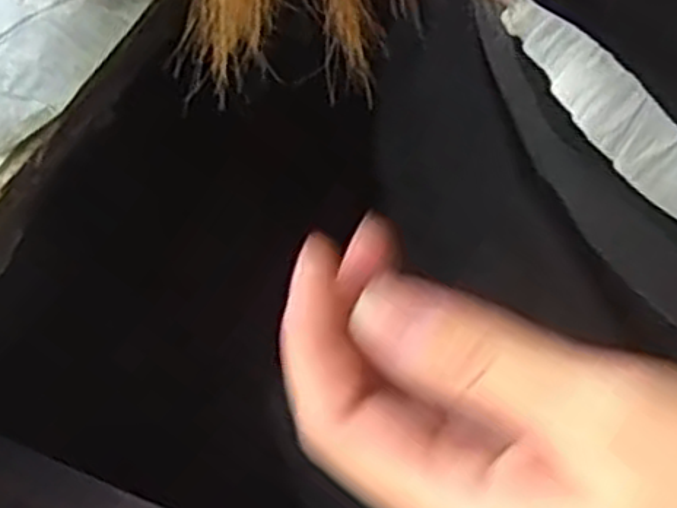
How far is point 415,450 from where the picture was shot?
0.620ft

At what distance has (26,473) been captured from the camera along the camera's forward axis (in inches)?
16.19

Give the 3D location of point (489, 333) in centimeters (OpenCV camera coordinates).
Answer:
(3.0, 1.6, 19.2)

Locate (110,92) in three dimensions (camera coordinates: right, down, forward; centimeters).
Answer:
(-8.7, -6.1, 36.0)

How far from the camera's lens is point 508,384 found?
0.19 metres

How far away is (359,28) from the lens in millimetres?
201

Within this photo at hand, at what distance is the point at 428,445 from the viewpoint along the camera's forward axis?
18.8cm

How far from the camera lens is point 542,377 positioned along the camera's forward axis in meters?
0.19

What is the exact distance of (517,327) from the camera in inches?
7.57

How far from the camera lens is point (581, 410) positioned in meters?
0.18

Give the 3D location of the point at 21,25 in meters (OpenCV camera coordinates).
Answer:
(-0.117, -0.085, 0.348)

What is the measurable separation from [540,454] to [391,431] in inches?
1.13

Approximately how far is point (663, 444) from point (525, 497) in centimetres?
2.6

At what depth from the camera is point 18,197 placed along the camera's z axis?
323 mm
